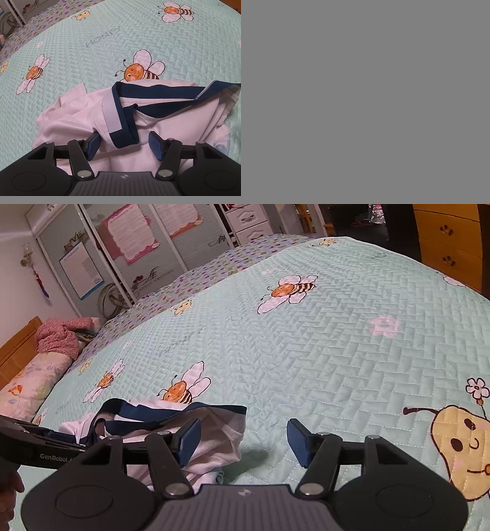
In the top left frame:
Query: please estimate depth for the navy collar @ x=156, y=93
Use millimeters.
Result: 182 millimeters
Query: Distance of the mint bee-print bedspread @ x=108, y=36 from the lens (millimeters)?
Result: 405 millimeters
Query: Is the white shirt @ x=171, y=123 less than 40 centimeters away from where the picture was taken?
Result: Yes
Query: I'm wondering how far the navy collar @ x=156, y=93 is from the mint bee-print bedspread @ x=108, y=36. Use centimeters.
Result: 30.5 centimeters
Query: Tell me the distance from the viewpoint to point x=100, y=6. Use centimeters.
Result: 59.4 centimeters
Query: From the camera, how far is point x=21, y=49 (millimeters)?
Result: 634 millimeters
